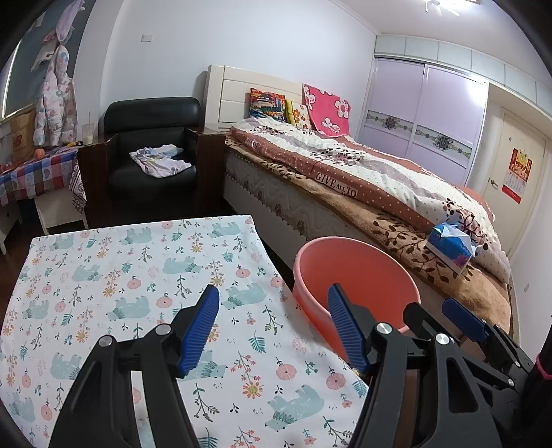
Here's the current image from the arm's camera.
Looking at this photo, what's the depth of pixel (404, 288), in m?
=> Around 0.326 m.
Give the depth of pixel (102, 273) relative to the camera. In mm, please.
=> Depth: 252 mm.
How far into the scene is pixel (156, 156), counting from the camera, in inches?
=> 43.1 in, roughly.
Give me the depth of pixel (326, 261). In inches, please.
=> Roughly 15.8 in from the viewpoint.
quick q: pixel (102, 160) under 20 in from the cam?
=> No.
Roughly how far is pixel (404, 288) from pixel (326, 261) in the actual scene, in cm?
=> Roughly 16.0 cm in a straight line.
